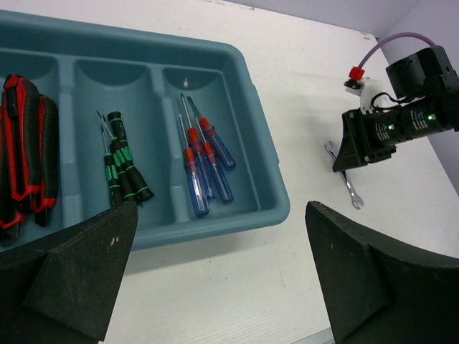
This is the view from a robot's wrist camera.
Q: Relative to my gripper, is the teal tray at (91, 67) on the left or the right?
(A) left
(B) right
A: A
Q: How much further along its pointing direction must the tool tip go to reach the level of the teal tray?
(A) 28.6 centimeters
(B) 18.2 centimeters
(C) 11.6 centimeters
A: A
